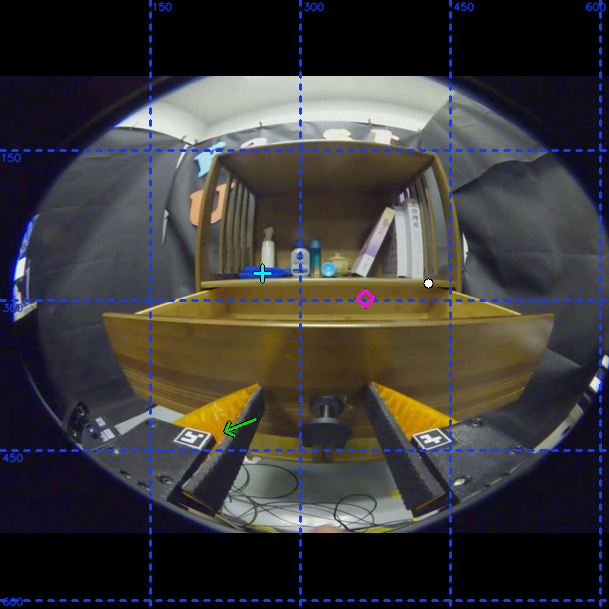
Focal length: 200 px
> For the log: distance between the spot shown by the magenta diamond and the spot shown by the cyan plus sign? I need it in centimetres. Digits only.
30.8
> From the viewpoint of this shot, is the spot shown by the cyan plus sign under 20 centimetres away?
no
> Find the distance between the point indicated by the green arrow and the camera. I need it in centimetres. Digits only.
7.6
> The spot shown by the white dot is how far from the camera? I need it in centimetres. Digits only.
33.3
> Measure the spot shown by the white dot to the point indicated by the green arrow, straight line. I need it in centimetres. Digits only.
39.4
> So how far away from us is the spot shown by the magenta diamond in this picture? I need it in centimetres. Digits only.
40.0
